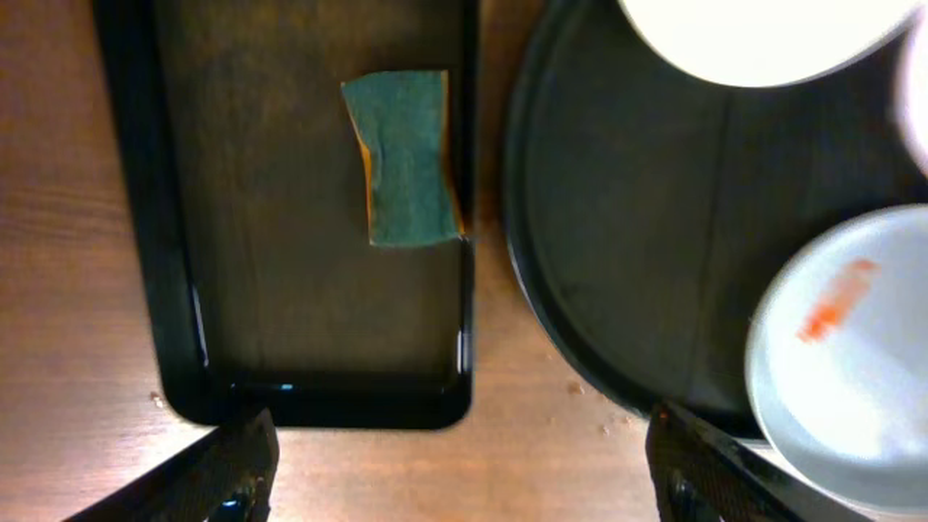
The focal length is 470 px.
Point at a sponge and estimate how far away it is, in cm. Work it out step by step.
Location: (403, 157)
Endpoints: (393, 71), (415, 247)
Apparent size = √((415 - 393)² + (247 - 71)²) = 177 px
Actual size ≈ 9.8 cm
Distance from the camera = focal length · actual size / apparent size = 470 · 9.8 / 177 = 26.0 cm
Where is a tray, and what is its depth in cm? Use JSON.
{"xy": [638, 219], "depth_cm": 29.6}
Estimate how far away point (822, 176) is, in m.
0.288
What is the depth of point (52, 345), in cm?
32.1
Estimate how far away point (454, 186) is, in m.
0.280
